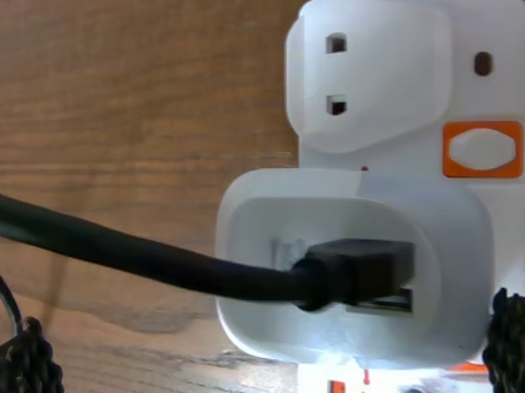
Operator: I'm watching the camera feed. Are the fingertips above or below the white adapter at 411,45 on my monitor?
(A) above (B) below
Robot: (B) below
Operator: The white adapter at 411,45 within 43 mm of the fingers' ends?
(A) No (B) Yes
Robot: (A) No
